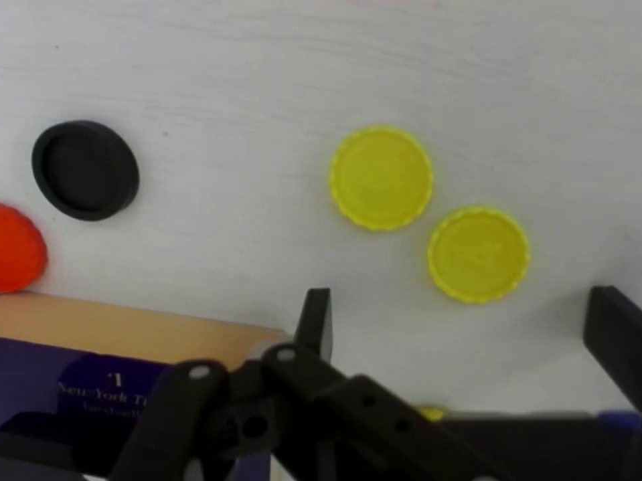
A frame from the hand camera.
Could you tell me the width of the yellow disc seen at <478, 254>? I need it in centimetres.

Approx. 3.1 cm

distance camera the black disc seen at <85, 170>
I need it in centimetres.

Approx. 15.7 cm

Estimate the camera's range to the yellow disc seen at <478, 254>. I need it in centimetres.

Approx. 15.2 cm

